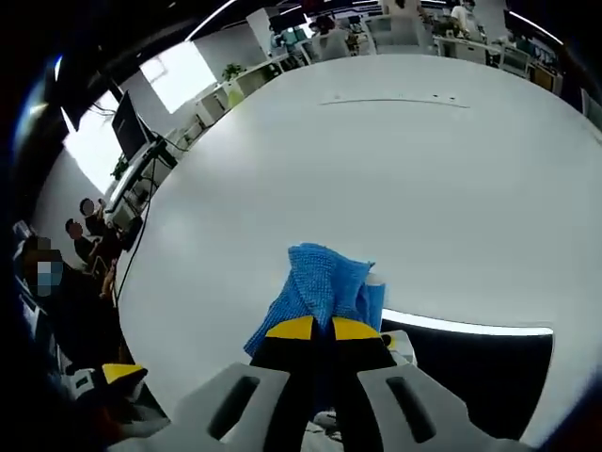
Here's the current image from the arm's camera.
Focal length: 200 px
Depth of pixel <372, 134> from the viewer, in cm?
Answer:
24.4 cm
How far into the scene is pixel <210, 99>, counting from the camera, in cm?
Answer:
312.3 cm
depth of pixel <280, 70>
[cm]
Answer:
267.6 cm
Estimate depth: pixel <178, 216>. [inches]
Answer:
12.2 in
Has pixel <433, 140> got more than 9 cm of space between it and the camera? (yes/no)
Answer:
yes
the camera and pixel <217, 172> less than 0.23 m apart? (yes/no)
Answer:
no
